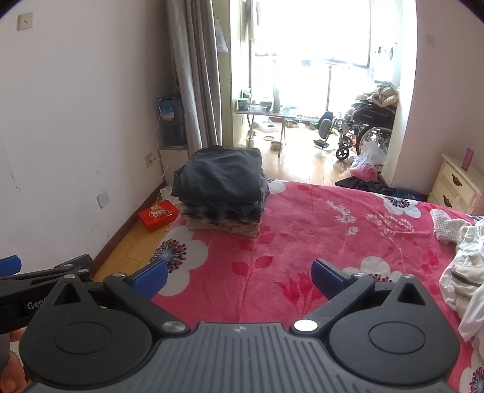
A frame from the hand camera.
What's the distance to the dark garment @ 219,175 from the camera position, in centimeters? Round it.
61 cm
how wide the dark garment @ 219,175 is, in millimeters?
251 mm
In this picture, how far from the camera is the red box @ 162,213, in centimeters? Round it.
146 cm
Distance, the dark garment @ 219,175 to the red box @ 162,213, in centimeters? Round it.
98 cm
